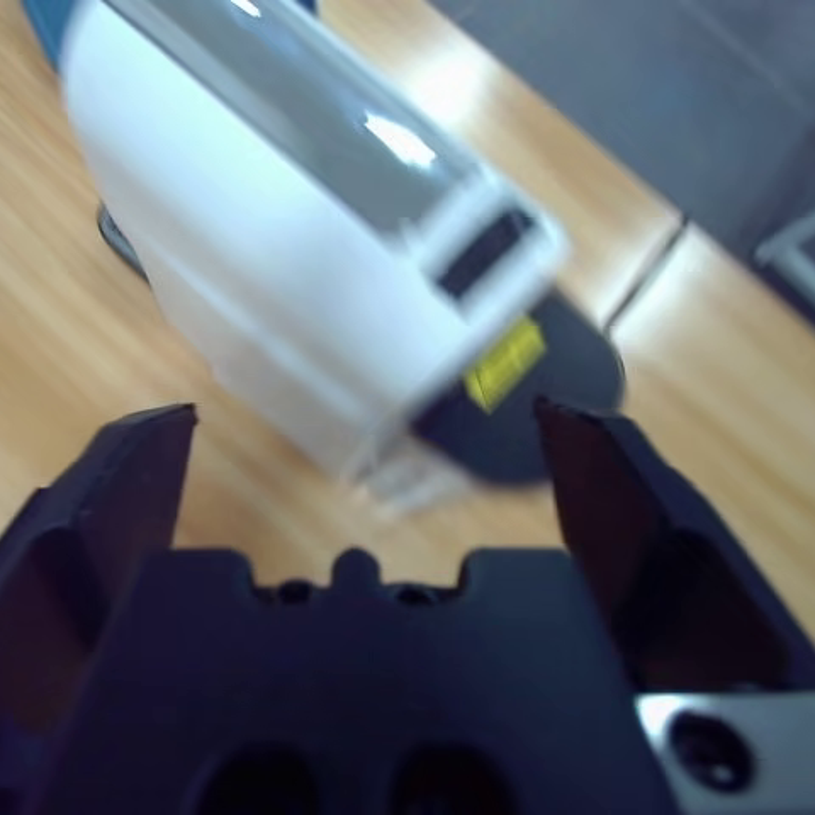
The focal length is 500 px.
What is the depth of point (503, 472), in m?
0.210
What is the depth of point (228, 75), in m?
0.172
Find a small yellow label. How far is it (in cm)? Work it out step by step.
Location: (503, 365)
Opposite edges: (490, 348), (520, 378)
Size in the image = sqrt((520 - 490)^2 + (378 - 348)^2) = 42 px
Real size ≈ 1.9 cm
Depth = focal length * real size / size in the image = 500 * 1.9 / 42 = 22.6 cm
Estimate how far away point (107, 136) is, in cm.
19.7
